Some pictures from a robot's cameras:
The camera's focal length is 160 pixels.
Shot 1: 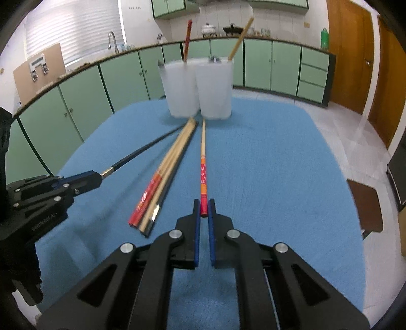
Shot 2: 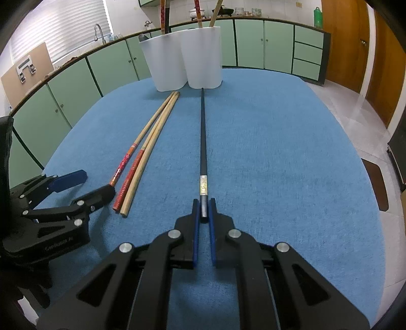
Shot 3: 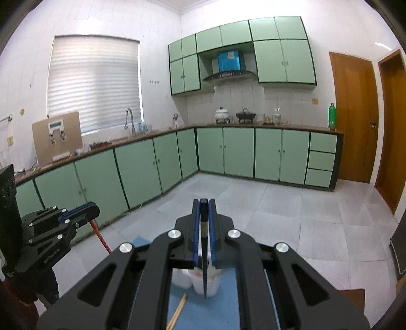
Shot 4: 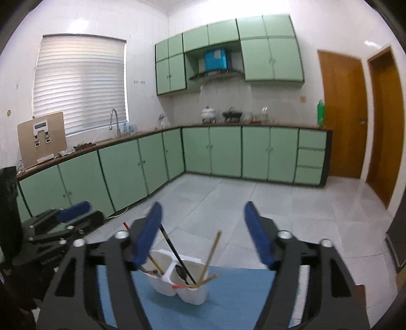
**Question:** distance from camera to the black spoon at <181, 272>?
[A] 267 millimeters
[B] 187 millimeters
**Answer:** [A]

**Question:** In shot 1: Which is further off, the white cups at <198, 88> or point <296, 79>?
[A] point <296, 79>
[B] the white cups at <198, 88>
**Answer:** [A]

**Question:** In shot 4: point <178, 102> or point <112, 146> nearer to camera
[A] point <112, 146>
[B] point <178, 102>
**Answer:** [A]

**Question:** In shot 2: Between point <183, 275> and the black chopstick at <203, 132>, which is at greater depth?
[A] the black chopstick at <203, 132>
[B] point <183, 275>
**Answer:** [A]

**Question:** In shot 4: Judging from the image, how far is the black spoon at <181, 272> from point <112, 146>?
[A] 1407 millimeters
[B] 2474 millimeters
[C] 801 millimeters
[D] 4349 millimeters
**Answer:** [A]

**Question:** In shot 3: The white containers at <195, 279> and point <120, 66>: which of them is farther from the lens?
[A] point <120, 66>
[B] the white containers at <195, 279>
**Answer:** [A]

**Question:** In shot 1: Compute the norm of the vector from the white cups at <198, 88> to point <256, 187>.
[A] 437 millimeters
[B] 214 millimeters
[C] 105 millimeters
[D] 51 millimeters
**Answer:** [B]

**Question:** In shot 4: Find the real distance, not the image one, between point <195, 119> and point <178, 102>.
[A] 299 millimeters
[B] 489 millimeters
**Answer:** [B]

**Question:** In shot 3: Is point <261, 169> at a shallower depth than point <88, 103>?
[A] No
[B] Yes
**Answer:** [A]

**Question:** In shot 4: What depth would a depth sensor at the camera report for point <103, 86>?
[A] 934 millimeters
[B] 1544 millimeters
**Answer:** [B]

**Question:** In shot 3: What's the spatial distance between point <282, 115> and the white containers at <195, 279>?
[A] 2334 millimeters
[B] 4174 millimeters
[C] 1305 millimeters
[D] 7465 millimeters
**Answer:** [A]

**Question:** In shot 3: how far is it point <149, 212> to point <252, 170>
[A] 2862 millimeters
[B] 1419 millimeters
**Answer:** [B]

